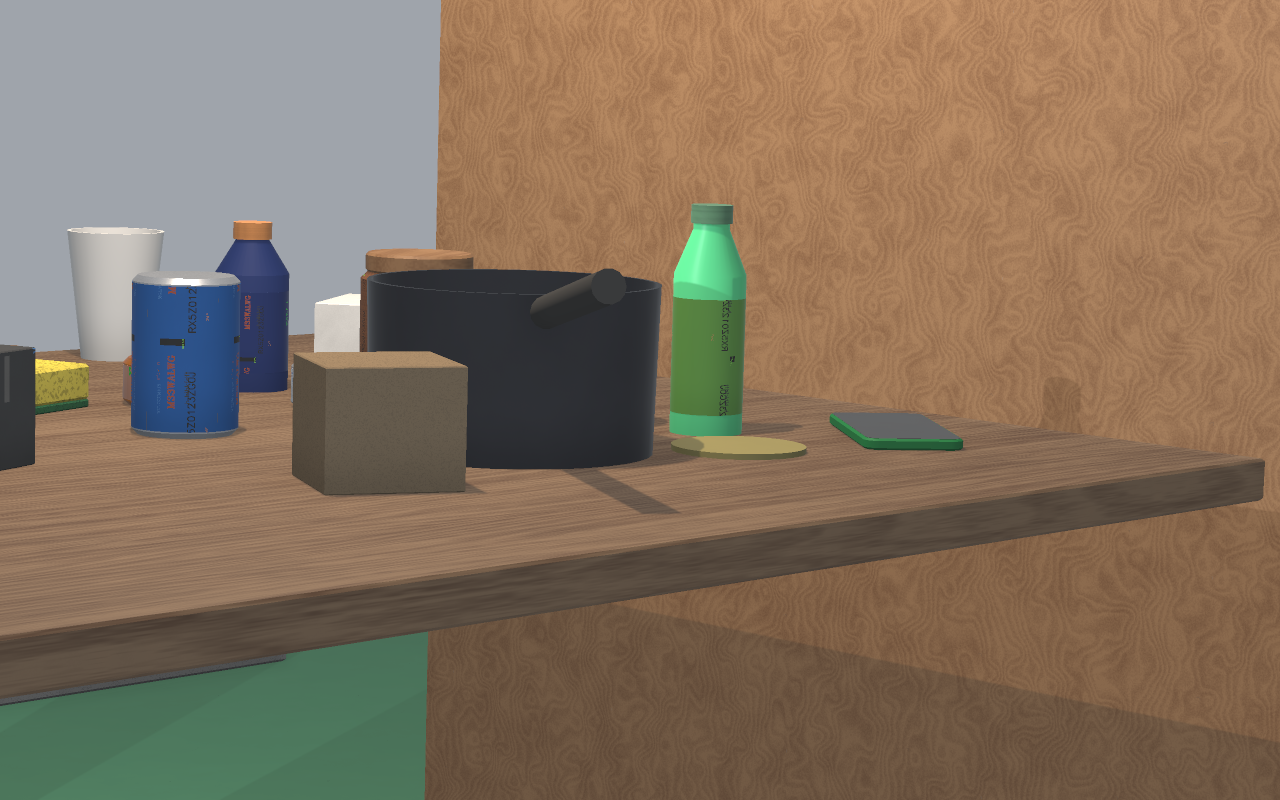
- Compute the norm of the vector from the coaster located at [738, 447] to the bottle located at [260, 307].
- 1.5 ft.
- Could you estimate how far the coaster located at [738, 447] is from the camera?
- 7.2 ft.
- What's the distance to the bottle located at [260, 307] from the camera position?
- 8.1 ft.
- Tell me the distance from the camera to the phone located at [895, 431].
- 7.5 ft.
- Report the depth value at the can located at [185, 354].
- 7.1 ft.
